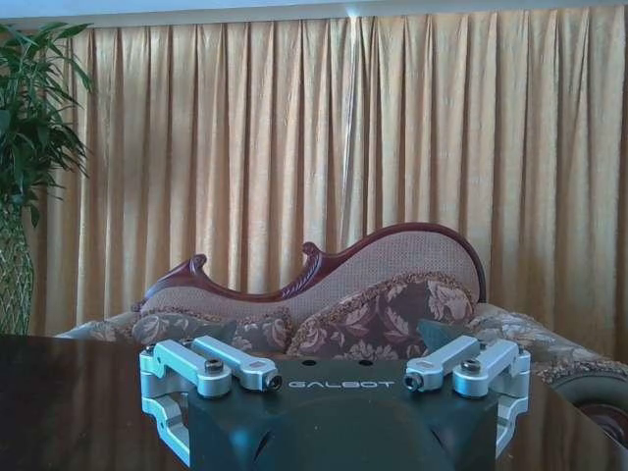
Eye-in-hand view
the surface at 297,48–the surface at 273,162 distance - 0.7 m
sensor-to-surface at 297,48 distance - 2.4 m
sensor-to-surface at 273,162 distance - 2.4 m
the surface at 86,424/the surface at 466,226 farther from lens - the surface at 466,226
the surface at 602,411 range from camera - 0.9 m
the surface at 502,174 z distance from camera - 2.3 m
